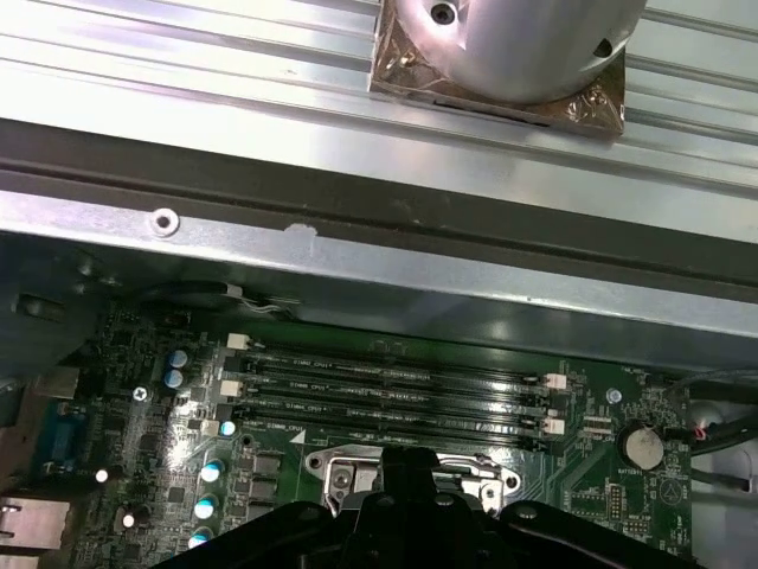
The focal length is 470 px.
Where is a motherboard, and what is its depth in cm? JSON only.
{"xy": [201, 426], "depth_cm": 21.2}
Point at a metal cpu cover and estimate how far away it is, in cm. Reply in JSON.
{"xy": [348, 468], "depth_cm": 21.2}
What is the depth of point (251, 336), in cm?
22.1
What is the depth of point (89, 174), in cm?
7.8
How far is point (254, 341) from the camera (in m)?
0.21
